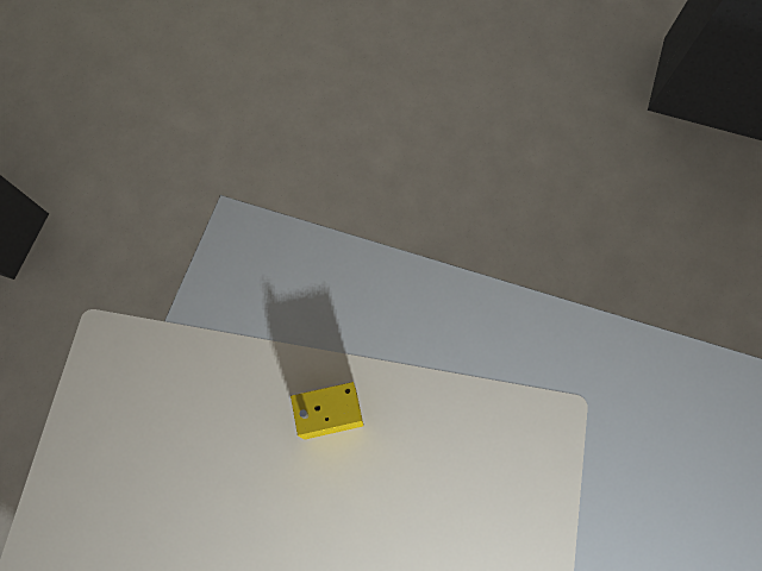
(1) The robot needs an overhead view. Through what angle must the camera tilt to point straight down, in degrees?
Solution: Roughly 18°.
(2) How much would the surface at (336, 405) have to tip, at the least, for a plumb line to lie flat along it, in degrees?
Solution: Roughly 90°.
